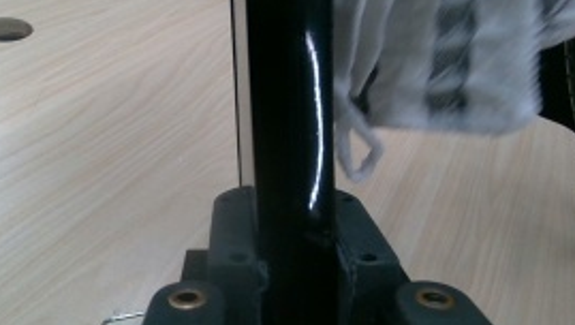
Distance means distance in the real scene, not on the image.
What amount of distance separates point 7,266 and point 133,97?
184 mm

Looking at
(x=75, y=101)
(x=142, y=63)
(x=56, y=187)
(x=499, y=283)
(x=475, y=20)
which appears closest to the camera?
(x=475, y=20)

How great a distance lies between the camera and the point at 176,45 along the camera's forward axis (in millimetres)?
462

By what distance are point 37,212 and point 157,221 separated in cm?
7.2

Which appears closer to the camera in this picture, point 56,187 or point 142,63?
point 56,187

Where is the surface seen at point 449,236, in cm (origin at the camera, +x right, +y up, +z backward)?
(11.2, -5.2, -33.2)

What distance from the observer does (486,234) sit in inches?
13.54

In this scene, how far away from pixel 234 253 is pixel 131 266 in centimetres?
19.6

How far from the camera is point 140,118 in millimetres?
359

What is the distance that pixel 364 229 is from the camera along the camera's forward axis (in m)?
0.09

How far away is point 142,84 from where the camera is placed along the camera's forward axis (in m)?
0.40

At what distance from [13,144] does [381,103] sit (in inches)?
11.04

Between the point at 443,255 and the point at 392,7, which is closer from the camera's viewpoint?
the point at 392,7

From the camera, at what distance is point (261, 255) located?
0.08 metres

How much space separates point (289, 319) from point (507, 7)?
79 mm

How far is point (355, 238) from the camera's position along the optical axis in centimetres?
8.6

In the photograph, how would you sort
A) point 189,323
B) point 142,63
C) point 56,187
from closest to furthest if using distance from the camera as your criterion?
point 189,323 < point 56,187 < point 142,63

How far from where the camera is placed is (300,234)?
0.08 metres

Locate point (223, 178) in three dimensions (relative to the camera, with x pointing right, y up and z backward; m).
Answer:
(-0.046, -0.012, -0.328)

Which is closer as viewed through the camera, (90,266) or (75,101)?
(90,266)

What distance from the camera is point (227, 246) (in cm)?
8.1

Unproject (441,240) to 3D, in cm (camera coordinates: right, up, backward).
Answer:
(10.5, -5.4, -32.8)

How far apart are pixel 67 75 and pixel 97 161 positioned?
4.49 inches
